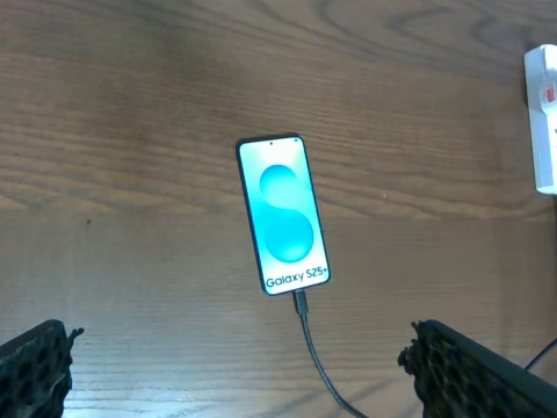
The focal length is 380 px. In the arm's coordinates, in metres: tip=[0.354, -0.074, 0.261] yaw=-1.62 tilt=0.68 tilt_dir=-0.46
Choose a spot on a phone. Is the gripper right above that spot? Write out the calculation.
Phone: at (273, 156)
Going straight down, the gripper lands at: (146, 288)
Offset right in the image ≈ 0.121 m
Offset up in the image ≈ 0.134 m
Image right, in the arm's axes = (cos(yaw), sin(yaw)) = (cos(-1.62), sin(-1.62)) = (-0.049, -0.999)
Image up, in the arm's axes = (-sin(yaw), cos(yaw)) = (0.999, -0.049)
Move = offset right · image right + offset up · image up = 0.121 · (-0.049, -0.999) + 0.134 · (0.999, -0.049) = (0.128, -0.127) m
Goal = tip + move = (0.354, -0.074) + (0.128, -0.127) = (0.482, -0.201) m
Length of the move = √(0.128² + (-0.127)²) = 0.180 m
Lined up (within 0.02 m)? 0.180 ≥ 0.02, so no
